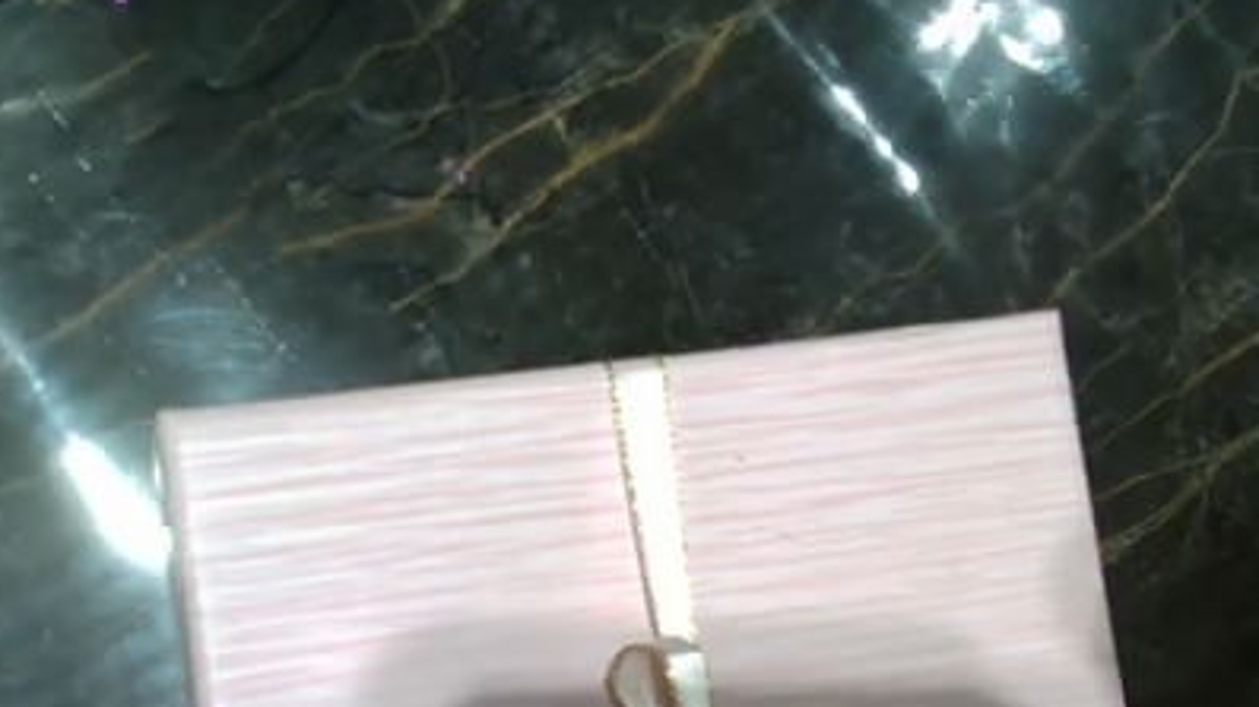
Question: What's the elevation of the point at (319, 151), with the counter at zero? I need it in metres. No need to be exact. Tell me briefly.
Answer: Its height is 0.00 meters.

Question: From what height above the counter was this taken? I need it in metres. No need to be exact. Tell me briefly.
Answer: The camera is at 0.31 meters.

